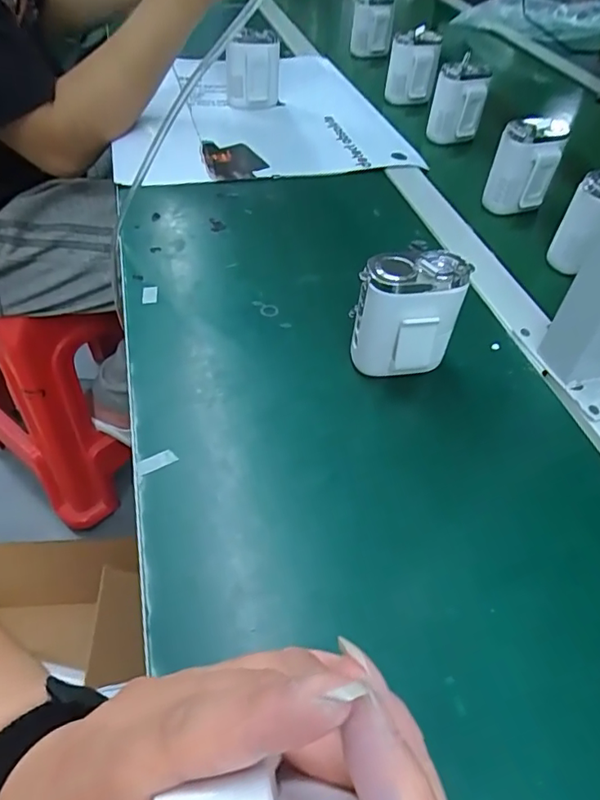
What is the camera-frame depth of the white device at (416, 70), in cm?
73.1
